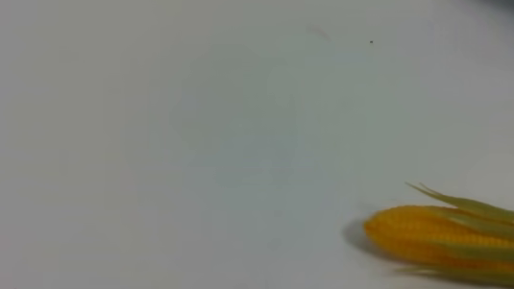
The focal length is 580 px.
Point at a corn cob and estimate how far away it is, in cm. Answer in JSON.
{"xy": [472, 241], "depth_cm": 39.0}
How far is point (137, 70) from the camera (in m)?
0.541
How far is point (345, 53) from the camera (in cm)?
56.3
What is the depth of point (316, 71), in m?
0.546
